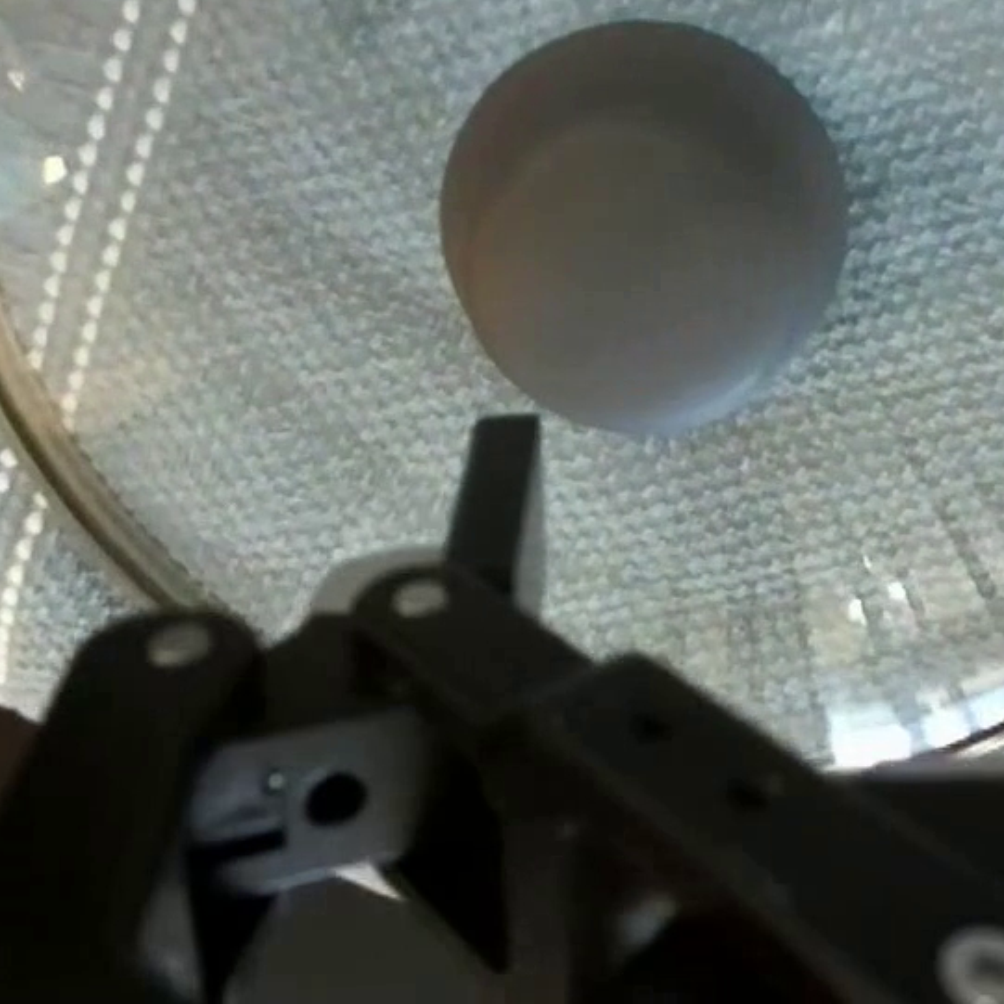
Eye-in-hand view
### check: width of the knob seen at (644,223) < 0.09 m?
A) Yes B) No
A

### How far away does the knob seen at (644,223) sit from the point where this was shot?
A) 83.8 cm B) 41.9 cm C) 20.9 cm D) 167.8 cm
C

